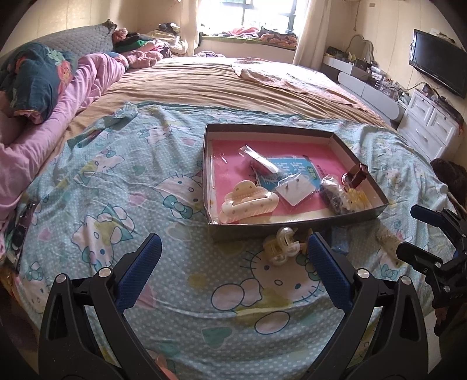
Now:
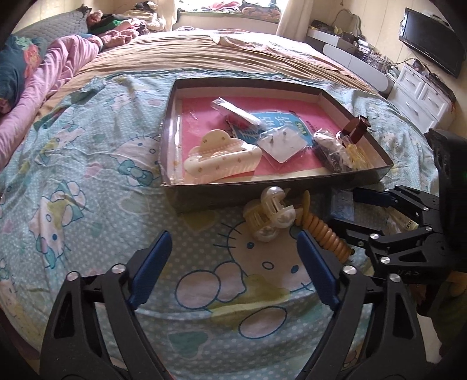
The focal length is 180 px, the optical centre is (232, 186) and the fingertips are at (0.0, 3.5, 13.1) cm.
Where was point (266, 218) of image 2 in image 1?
[279, 249]
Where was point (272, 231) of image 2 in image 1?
[283, 258]
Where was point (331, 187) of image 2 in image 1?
[331, 226]
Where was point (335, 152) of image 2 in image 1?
[337, 196]
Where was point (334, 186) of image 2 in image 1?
[333, 225]
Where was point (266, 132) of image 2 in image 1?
[283, 180]
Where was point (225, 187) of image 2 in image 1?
[252, 227]
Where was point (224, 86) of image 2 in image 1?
[249, 131]
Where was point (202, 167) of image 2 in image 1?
[235, 210]
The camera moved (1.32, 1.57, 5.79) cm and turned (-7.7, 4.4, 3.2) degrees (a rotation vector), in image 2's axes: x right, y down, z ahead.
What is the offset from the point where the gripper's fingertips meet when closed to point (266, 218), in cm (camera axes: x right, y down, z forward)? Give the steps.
In image 1: (279, 249)
Lens distortion: small
Corrected for the turn = (279, 249) rotated by (7.7, -4.4, -3.2) degrees = (266, 220)
Parallax in y = 220 - 218 = 2 px, too small to triangulate
Depth ≈ 13.5 cm
Right of the camera = (x - centre x) * depth / focal length = (266 - 232) * 13.5 / 180 = 2.5 cm
Down from the camera = (y - centre y) * depth / focal length = (218 - 186) * 13.5 / 180 = 2.4 cm
Offset = (right, down, depth) - fingertips = (2.5, 2.4, 13.5) - (0.0, 3.5, 13.1) = (2.5, -1.1, 0.4) cm
Would closing now pinch that exact spot? maybe
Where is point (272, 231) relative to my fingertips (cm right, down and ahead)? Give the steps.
In image 1: (283, 258)
Lens distortion: small
Corrected for the turn = (283, 258) rotated by (7.7, -4.4, -3.2) degrees = (270, 228)
Parallax in y = 228 - 231 = -3 px, too small to triangulate
Depth ≈ 13.7 cm
Right of the camera ≈ 3.1 cm
Down from the camera ≈ 3.6 cm
Offset = (right, down, depth) - fingertips = (3.1, 3.6, 13.7) - (0.0, 3.5, 13.1) = (3.1, 0.1, 0.6) cm
Would closing now pinch that exact spot? maybe
